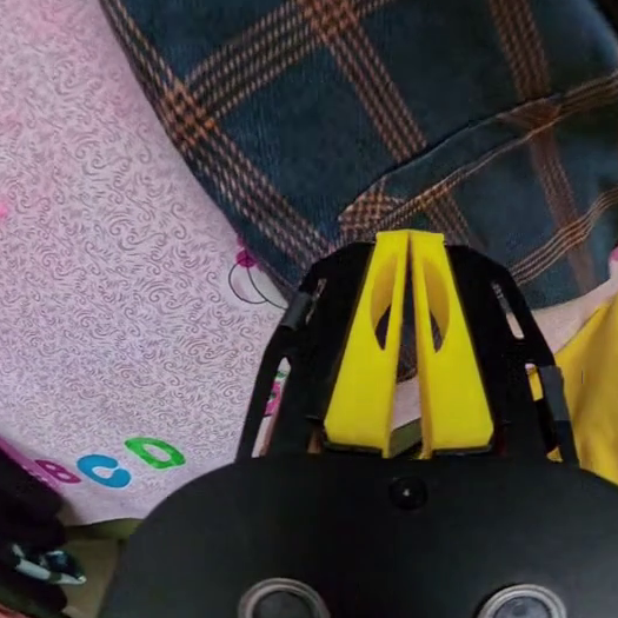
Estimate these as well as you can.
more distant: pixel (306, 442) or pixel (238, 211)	pixel (238, 211)
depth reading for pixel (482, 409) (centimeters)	6.6
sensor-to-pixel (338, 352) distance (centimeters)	8.4
